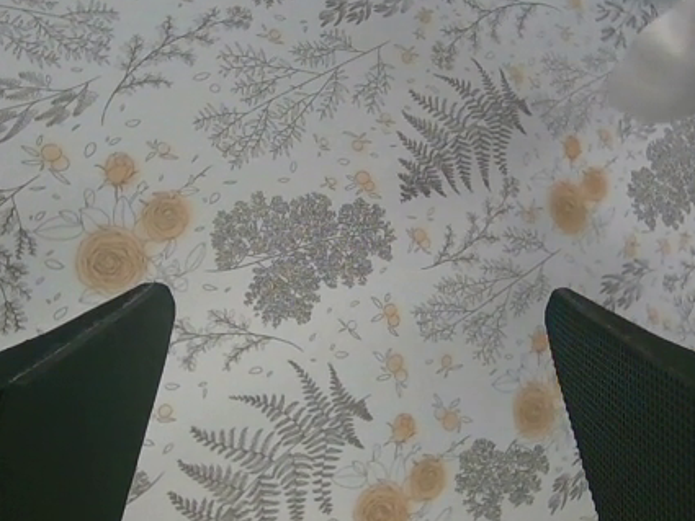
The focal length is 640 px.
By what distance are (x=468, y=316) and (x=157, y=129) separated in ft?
0.840

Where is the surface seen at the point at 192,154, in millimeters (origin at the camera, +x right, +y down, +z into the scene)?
(-98, -68, 406)

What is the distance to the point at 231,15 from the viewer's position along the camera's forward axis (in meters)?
0.429

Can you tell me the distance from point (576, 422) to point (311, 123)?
348mm

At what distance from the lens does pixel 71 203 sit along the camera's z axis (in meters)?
0.372

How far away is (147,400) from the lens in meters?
0.140

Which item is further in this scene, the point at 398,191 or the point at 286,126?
the point at 398,191

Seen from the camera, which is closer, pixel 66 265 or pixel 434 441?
pixel 66 265

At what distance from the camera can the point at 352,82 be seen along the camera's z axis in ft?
1.521

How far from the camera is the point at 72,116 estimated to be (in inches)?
14.86

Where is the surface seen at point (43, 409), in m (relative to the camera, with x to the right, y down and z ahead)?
(-0.044, 0.021, 0.094)

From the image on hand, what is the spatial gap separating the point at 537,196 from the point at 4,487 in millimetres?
492

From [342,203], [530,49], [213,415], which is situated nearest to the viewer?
[213,415]

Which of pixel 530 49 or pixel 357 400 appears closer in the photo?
pixel 357 400

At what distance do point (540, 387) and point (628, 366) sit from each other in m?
0.420

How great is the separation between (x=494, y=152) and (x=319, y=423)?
253mm

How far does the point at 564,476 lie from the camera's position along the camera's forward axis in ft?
1.644

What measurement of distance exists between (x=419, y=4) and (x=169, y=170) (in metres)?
0.246

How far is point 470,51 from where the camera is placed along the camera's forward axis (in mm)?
515

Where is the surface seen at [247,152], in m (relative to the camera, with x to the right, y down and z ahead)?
(-0.066, -0.072, 0.422)

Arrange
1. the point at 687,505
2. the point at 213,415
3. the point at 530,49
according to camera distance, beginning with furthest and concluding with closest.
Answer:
1. the point at 530,49
2. the point at 213,415
3. the point at 687,505

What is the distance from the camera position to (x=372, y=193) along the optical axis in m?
0.459

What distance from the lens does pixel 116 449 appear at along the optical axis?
0.122 meters
